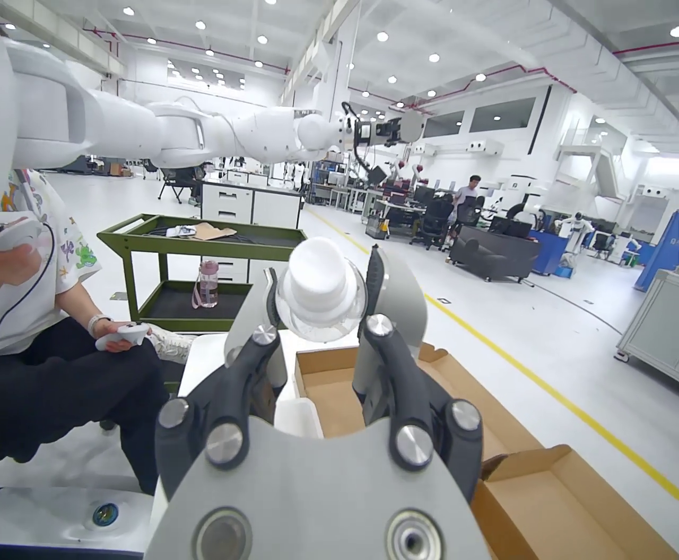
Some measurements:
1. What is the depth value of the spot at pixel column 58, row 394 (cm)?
about 41.3 cm
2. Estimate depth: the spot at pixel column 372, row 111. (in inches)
about 250.9 in
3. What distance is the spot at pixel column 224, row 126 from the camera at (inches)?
about 20.2 in
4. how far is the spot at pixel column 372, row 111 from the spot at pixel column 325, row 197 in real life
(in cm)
about 258.7 cm
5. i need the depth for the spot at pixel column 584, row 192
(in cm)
about 443.4 cm
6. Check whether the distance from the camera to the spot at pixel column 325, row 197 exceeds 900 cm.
no
